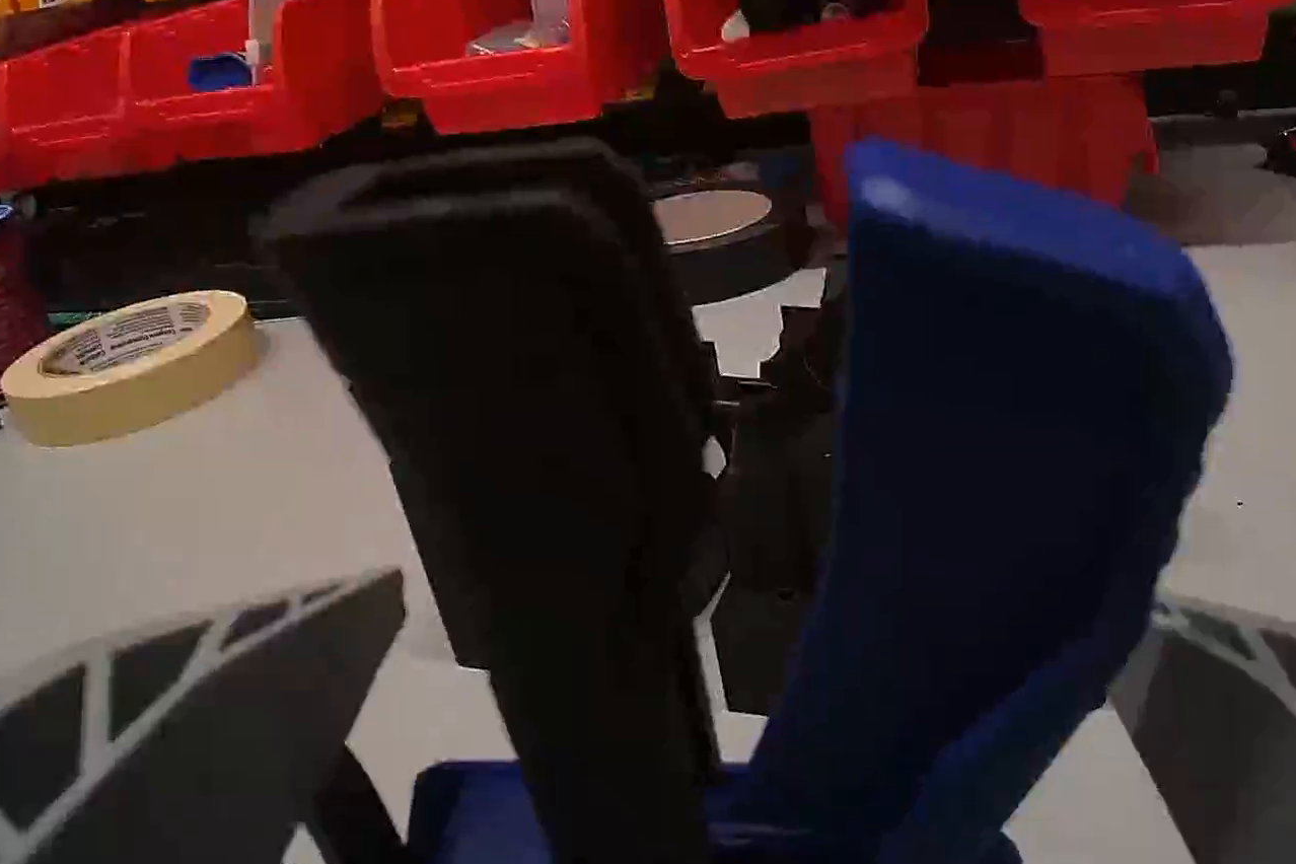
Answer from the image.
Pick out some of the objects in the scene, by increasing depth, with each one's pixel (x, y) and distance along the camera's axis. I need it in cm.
1. beige tape roll: [119, 372]; 40.0 cm
2. red plastic bin: [1086, 135]; 42.5 cm
3. red plastic bin: [69, 112]; 50.9 cm

